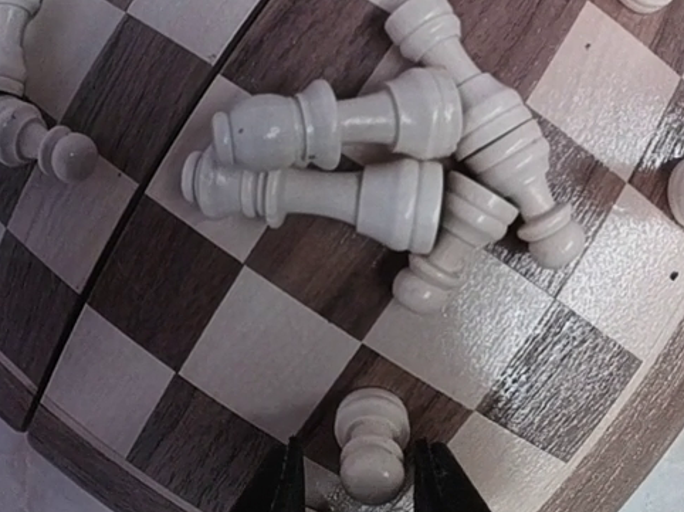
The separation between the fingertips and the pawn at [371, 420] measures 0.4 inches.
